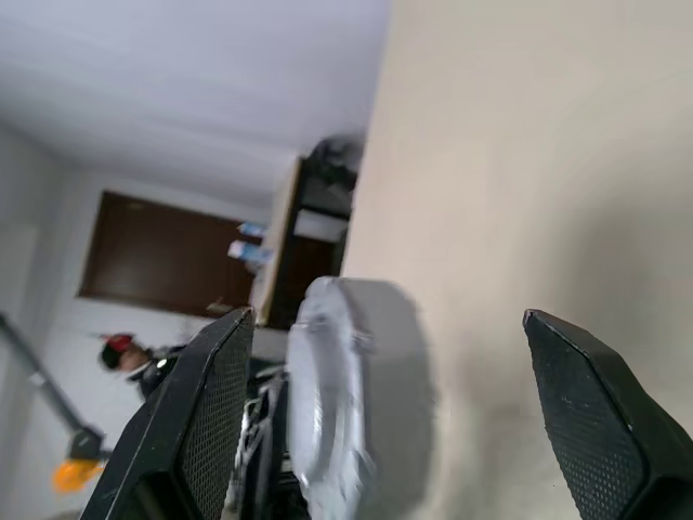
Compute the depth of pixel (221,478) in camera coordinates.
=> The z-distance from the camera to pixel (221,478) is 7.6 centimeters.
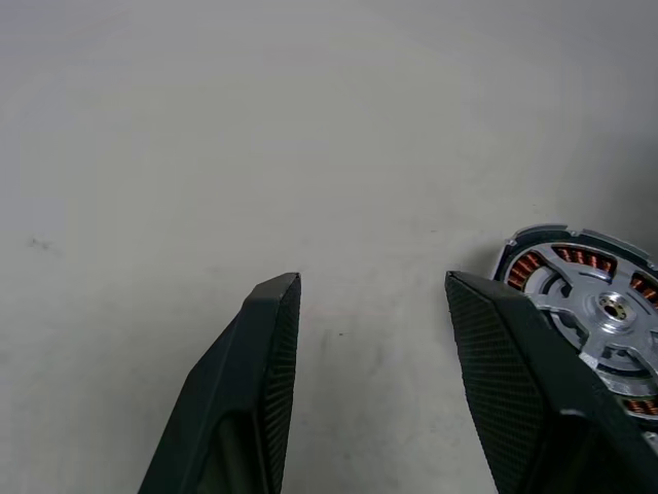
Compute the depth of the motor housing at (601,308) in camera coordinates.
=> The z-distance from the camera to the motor housing at (601,308) is 13.3 centimeters.
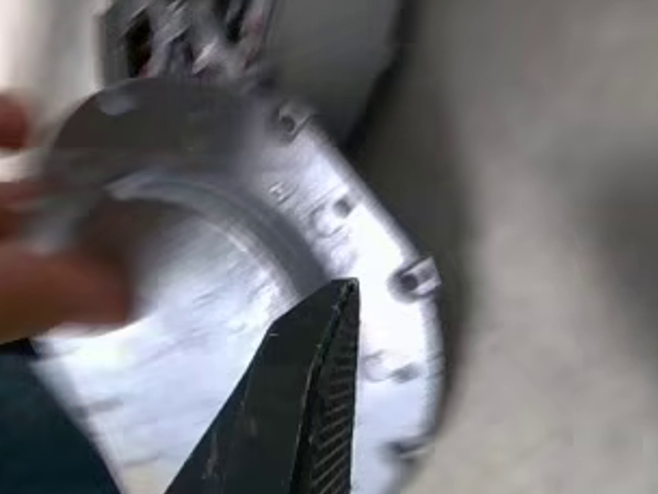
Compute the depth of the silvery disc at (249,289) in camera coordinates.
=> The z-distance from the camera to the silvery disc at (249,289) is 14.4 centimeters.
